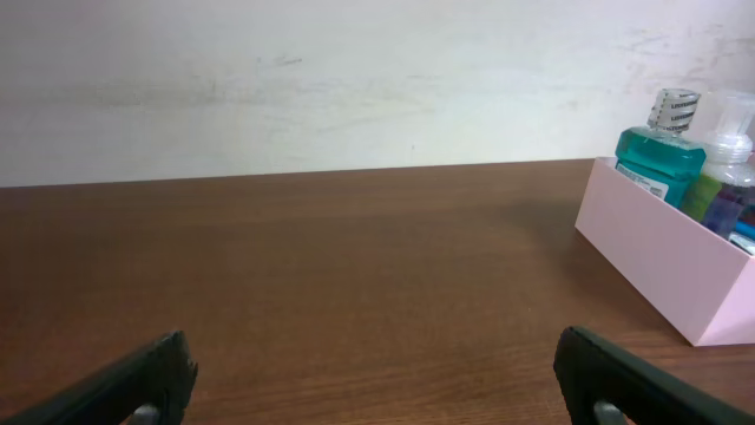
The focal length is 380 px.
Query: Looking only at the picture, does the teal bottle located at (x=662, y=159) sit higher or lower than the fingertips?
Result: Higher
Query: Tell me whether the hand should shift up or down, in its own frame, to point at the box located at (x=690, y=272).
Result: Down
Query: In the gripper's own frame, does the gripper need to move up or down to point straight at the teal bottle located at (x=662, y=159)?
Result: Down
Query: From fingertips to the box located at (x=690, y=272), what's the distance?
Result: 33.9 centimetres
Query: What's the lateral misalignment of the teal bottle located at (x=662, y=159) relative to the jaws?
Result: Right: 26.5 centimetres
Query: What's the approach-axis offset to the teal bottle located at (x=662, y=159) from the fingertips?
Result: 27.0 centimetres
